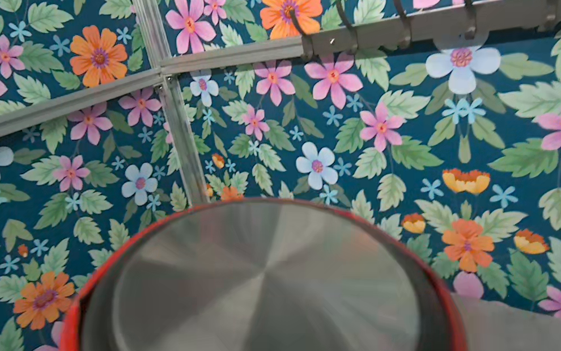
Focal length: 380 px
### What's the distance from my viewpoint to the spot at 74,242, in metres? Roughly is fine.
approximately 0.72 metres

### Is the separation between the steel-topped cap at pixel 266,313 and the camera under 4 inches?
yep

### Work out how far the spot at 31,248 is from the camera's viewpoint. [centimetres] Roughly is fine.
approximately 66 centimetres

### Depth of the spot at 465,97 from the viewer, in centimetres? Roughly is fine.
approximately 53 centimetres

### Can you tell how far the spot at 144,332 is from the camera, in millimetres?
approximately 57 millimetres

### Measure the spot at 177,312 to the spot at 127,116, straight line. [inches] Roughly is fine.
approximately 31 inches

